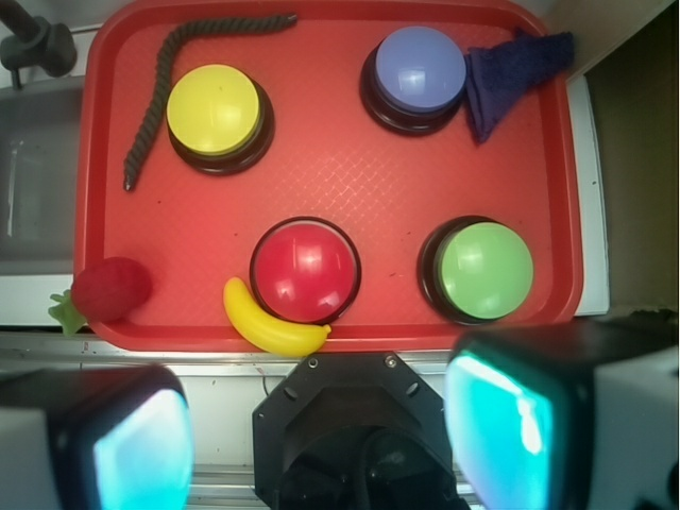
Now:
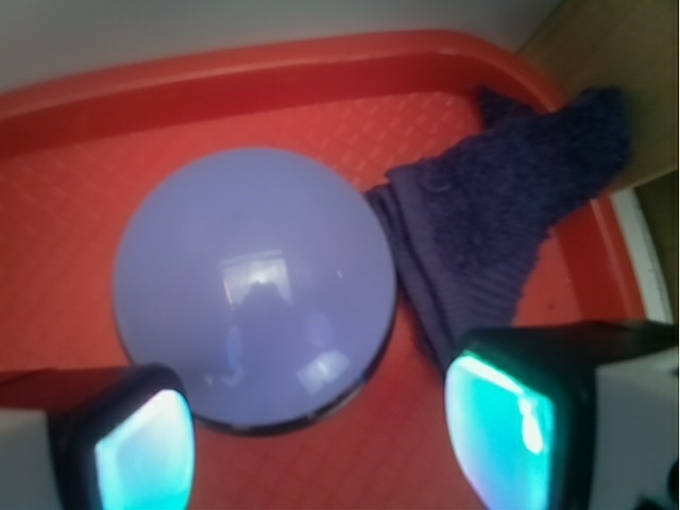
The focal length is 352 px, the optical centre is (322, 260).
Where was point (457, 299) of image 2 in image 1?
[487, 99]
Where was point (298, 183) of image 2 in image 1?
[439, 41]
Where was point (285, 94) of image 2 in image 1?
[431, 15]
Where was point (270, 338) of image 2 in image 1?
[424, 82]
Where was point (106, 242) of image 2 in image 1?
[352, 61]
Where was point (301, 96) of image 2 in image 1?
[437, 17]
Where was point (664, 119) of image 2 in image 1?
[585, 44]
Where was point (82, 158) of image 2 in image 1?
[344, 27]
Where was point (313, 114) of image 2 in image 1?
[441, 26]
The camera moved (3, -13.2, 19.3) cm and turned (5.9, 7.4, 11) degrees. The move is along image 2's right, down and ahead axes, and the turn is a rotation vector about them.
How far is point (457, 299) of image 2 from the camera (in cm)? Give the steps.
Same point in image 1: (487, 99)
Lens distortion: small
Without the rotation = (487, 99) rotated by (-5.9, -7.4, -11) degrees = (402, 125)
Shift in y = 125 - 299 = -174 px
Pixels from centre = 125 - 260 = -135 px
Depth = (focal length · move down - pixels from centre · move ahead) / shift = (352 · (-13.2) - (-135) · 19.3) / (-174) = (-4646.4 - (-2605.5)) / (-174) = -2040.9 / (-174) = 11.7 cm
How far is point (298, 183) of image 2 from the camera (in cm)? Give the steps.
Same point in image 1: (439, 41)
Lens distortion: too large to triangulate
Estimated depth ≈ 9.0 cm
